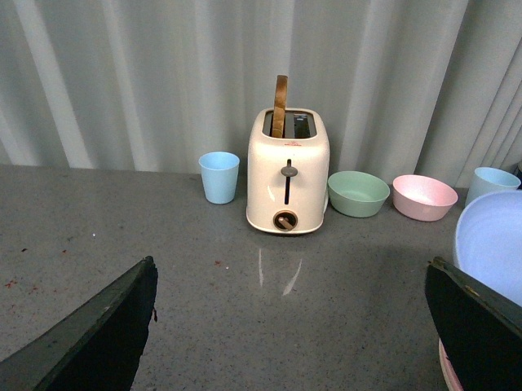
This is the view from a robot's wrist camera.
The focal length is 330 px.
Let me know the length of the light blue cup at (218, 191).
About 108 mm.

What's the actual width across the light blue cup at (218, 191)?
About 65 mm.

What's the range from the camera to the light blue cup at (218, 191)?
About 626 mm.

